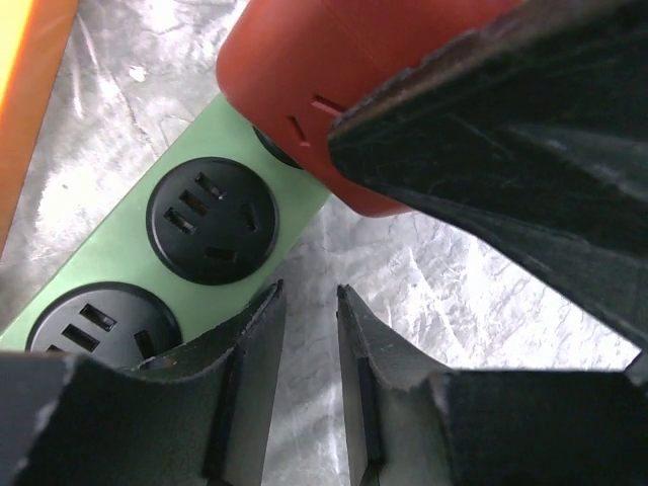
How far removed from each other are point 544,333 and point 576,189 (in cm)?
19.9

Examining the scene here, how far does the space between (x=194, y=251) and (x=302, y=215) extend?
3.6 centimetres

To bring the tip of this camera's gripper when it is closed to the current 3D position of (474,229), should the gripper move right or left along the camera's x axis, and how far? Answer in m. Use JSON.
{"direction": "right", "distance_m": 0.032}

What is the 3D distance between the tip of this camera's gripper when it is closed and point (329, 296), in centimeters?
1.7

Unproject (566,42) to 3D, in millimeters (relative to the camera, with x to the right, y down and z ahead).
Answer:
(21, -18, 35)

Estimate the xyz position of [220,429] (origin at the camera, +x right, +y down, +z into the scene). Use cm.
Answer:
(-1.8, 3.2, 6.9)

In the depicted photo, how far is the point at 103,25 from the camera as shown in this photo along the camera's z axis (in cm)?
12.6

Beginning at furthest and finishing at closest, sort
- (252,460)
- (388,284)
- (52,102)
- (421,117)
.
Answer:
(388,284), (52,102), (252,460), (421,117)

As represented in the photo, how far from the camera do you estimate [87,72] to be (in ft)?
0.411

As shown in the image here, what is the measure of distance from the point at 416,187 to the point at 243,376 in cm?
5.4

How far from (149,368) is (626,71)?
0.080 metres

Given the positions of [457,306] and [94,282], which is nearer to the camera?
[94,282]

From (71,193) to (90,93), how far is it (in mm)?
33

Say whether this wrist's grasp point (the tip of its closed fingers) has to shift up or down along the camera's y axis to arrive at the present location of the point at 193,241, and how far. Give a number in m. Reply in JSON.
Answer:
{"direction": "up", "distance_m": 0.019}

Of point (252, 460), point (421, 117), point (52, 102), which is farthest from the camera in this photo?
point (52, 102)

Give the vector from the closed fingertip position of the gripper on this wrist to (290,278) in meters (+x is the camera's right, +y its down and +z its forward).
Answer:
(-0.007, -0.005, 0.007)

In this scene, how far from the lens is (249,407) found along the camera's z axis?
0.093 m

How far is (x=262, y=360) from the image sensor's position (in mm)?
110

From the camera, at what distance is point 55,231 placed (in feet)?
0.406

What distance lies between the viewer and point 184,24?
0.136 m

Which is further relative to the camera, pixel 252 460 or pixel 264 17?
pixel 252 460

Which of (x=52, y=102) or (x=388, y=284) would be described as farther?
(x=388, y=284)

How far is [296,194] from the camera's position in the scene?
0.127m

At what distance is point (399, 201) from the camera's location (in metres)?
0.073

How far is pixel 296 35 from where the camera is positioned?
6.2cm

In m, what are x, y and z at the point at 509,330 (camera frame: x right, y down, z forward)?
(0.098, 0.045, 0.207)
